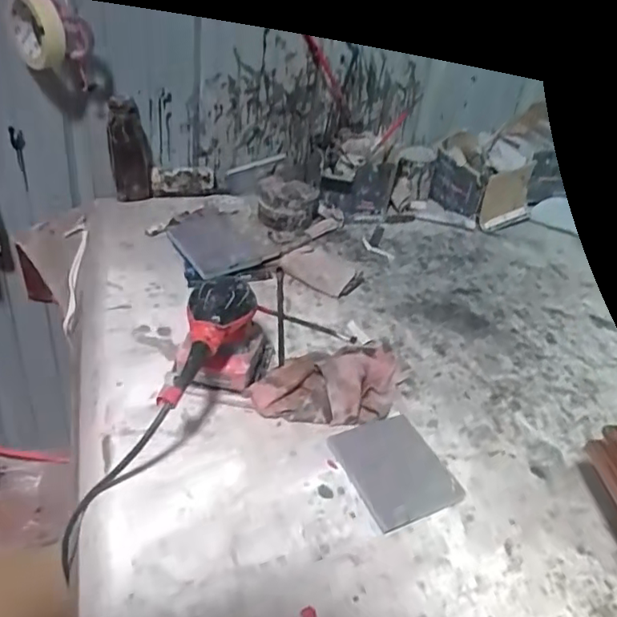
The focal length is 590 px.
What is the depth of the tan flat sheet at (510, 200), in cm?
112.2
